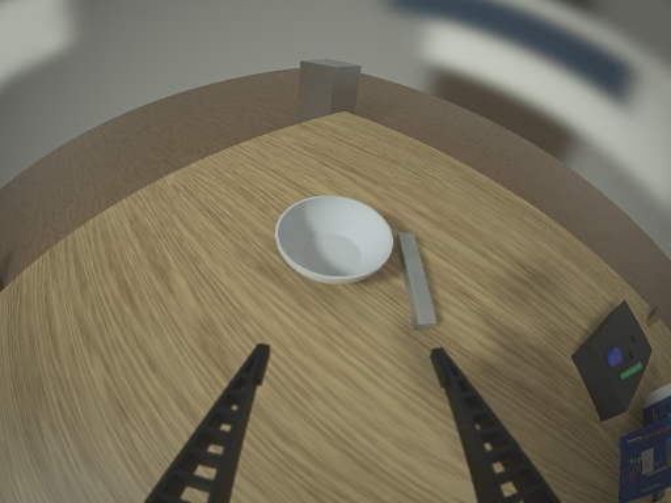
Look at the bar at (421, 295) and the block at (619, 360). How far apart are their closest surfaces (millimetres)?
roughly 175 mm
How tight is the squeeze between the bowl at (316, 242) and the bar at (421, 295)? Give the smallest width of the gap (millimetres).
roughly 24 mm
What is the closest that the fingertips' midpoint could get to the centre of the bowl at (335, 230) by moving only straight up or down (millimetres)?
roughly 121 mm
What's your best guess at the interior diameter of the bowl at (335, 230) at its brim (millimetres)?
roughly 94 mm
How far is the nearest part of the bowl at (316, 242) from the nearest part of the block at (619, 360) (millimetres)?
roughly 230 mm
